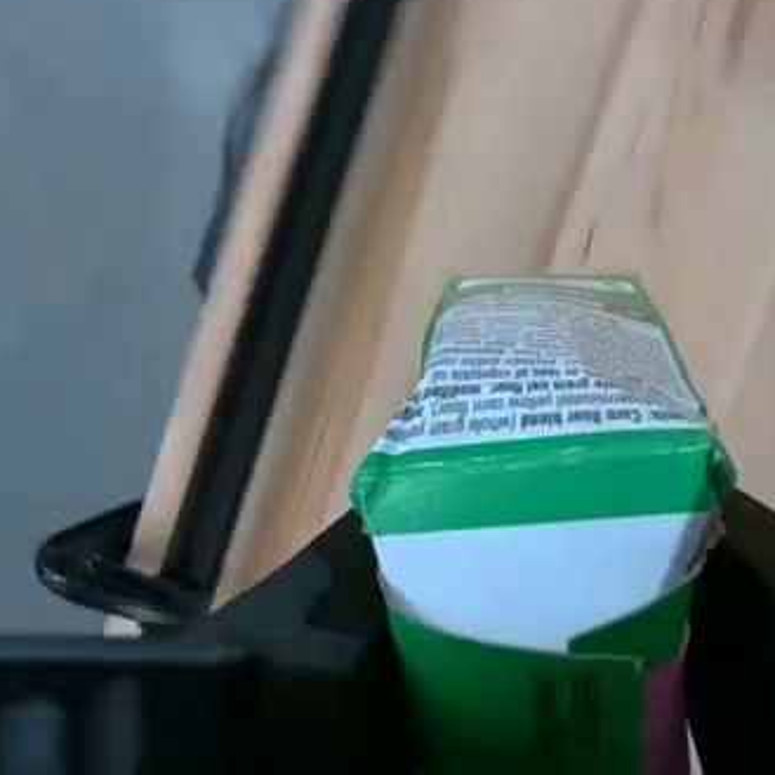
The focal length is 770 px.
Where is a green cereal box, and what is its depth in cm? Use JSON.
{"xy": [538, 469], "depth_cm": 6.1}
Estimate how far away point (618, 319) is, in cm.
9.1
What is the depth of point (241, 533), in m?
0.346
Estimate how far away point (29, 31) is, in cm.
122.9
